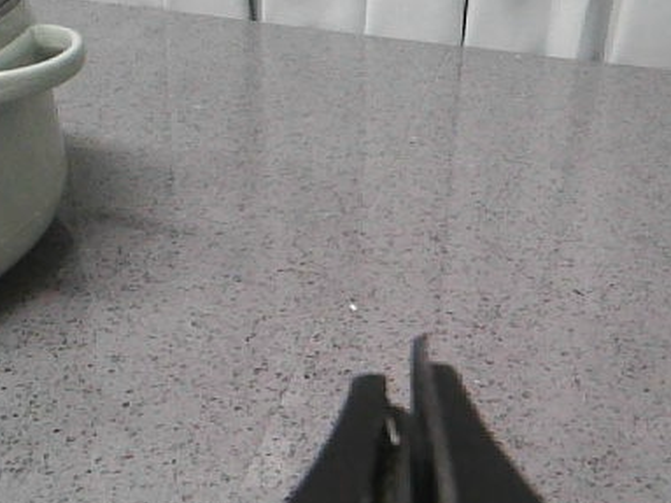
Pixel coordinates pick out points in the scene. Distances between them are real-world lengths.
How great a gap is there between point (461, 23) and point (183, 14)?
10.33 inches

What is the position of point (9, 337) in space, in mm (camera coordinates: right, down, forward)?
(-148, 39, 410)

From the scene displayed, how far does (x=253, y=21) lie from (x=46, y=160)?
41.4 centimetres

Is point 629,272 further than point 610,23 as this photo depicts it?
No

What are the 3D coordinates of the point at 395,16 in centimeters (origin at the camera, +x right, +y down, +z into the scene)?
(5.4, -21.2, 76.7)

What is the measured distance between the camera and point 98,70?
0.69 metres

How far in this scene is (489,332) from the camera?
0.41m

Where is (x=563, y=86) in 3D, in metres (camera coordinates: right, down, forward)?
(0.184, -0.133, 0.681)

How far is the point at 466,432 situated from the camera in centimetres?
9.5

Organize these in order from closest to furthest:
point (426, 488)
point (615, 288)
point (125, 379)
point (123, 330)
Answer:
1. point (426, 488)
2. point (125, 379)
3. point (123, 330)
4. point (615, 288)

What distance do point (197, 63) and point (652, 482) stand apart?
0.50 m

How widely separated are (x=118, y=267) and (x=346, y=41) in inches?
14.99

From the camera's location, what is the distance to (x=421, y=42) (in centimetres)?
76.2

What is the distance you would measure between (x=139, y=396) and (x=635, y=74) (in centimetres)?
51.5

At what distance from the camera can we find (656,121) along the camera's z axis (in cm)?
62.8

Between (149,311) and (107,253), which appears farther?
(107,253)

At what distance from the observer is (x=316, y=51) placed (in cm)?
73.8

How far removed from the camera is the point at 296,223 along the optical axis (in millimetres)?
498

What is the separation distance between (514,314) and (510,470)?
348 mm

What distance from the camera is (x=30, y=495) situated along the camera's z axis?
0.33 m

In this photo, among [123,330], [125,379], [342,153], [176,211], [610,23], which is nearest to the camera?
[125,379]

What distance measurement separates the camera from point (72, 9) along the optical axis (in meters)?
0.81

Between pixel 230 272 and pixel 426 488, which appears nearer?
pixel 426 488
